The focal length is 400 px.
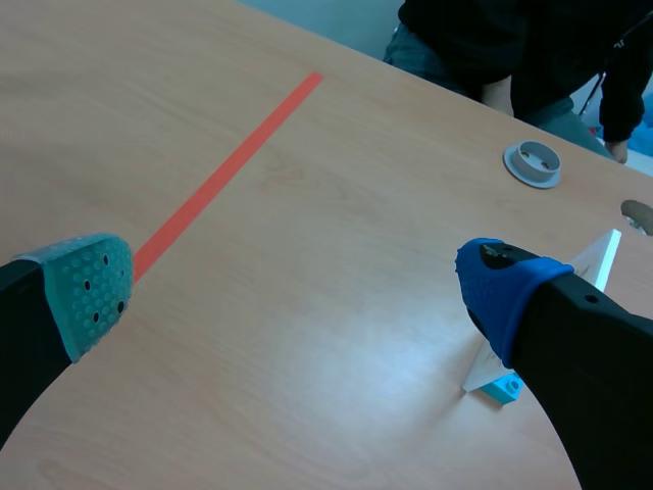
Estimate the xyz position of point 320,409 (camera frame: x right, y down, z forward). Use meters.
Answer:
(-0.010, 0.135, 0.322)

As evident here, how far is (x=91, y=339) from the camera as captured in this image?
0.101 meters

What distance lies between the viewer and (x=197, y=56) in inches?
21.94

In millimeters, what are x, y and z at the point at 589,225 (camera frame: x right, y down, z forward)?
(323, -23, 498)

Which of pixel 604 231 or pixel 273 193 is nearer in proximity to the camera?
pixel 273 193

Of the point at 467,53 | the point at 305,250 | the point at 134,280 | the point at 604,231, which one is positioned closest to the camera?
the point at 134,280

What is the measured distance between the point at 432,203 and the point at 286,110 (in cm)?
22.5

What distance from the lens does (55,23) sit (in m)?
0.543

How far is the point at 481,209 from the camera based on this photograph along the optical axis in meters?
0.479

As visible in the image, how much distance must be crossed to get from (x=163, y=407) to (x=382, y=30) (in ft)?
3.604

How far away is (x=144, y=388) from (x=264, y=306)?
0.116 meters

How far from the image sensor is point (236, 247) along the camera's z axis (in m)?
0.394

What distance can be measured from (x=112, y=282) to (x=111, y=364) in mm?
253

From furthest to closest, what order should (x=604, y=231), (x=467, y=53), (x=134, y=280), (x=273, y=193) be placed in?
(x=467, y=53), (x=604, y=231), (x=273, y=193), (x=134, y=280)

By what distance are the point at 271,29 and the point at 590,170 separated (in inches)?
20.64

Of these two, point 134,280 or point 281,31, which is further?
point 281,31

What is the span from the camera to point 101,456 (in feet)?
0.913

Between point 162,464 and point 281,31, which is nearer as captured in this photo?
point 162,464

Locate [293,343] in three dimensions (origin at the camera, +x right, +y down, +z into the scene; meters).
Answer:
(-0.035, 0.088, 0.349)

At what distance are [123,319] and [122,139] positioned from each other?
221mm

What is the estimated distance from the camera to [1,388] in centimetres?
7.9

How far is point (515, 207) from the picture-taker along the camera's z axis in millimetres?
492

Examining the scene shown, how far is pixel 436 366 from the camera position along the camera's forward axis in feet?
1.176
